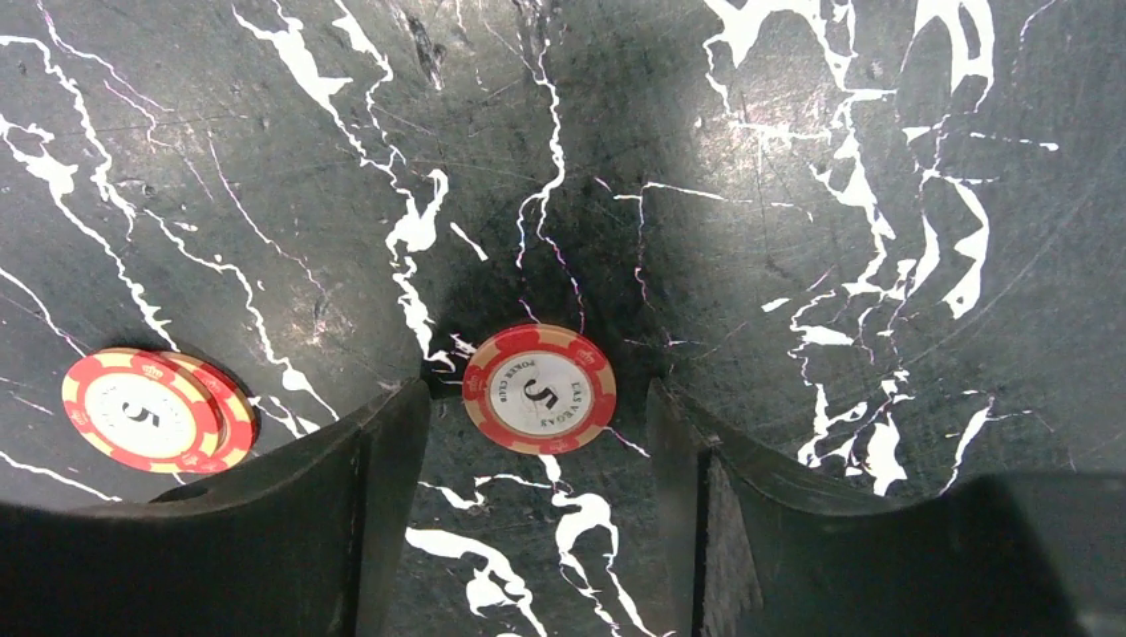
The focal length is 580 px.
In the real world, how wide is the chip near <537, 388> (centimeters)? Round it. Approximately 4 centimeters.
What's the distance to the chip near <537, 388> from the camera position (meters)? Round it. It's about 0.15 meters away.
